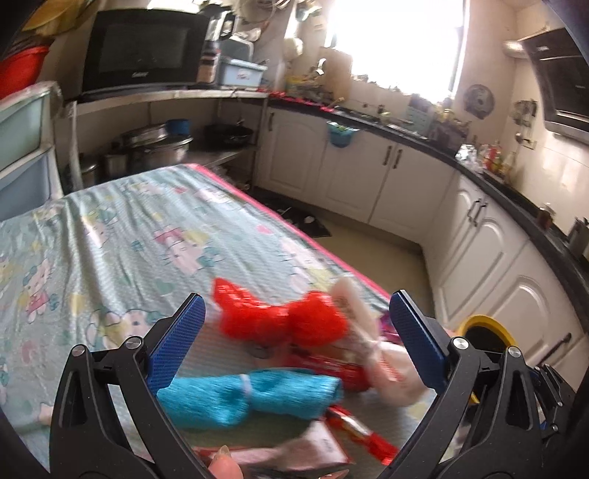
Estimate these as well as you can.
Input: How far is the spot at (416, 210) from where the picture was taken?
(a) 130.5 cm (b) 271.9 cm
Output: (a) 130.5 cm
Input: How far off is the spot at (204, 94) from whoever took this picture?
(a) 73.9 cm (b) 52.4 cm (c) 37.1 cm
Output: (a) 73.9 cm
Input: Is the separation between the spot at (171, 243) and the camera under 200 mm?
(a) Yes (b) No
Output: (b) No
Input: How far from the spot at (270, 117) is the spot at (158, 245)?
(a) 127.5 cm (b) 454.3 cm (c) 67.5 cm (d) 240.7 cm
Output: (a) 127.5 cm
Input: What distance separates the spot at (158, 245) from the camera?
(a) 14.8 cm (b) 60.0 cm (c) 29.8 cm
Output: (c) 29.8 cm
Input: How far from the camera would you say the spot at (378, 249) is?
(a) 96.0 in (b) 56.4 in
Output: (b) 56.4 in
